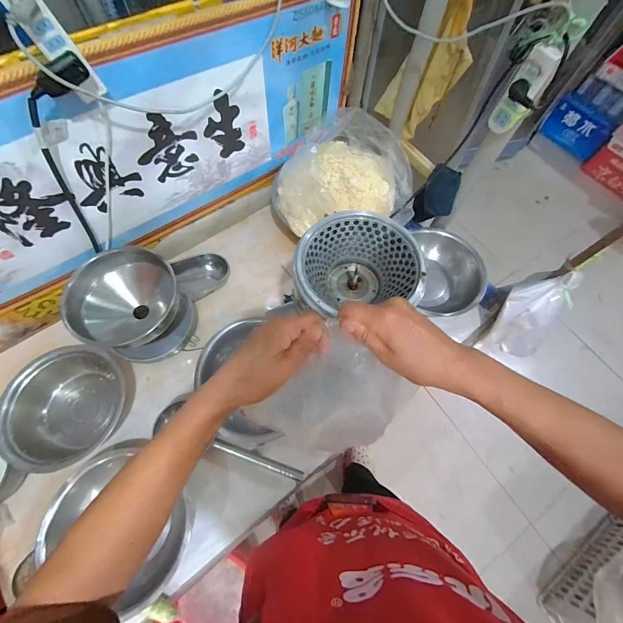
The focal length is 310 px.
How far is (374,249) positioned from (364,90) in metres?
0.70

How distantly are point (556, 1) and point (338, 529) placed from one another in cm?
96.0

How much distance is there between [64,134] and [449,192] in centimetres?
99.7

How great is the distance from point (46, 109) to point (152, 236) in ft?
1.39

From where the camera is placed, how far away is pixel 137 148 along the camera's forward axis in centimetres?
74.8

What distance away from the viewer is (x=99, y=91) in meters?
0.59

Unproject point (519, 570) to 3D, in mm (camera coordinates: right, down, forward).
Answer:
(775, 965, 1221)

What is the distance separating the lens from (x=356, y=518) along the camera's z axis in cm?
44.5

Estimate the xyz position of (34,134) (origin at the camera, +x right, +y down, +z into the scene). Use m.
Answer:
(-0.555, -0.357, 0.593)

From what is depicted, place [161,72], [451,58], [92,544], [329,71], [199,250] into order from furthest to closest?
1. [199,250]
2. [329,71]
3. [451,58]
4. [161,72]
5. [92,544]

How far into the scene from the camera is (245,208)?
111.4 cm

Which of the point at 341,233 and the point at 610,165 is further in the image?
the point at 610,165

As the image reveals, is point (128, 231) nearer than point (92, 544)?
No

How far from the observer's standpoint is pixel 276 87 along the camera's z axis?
2.759 ft

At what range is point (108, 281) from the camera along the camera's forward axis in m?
0.75

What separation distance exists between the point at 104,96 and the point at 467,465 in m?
1.68

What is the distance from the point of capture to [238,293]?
3.334ft

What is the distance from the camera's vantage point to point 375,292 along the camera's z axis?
0.64 metres

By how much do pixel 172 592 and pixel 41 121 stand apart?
1043mm

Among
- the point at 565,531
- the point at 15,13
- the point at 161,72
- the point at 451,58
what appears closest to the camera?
the point at 15,13

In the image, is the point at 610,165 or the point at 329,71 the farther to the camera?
the point at 610,165

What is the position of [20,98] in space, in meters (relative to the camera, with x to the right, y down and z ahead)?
(-0.538, -0.396, 0.543)

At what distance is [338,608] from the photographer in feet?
0.87
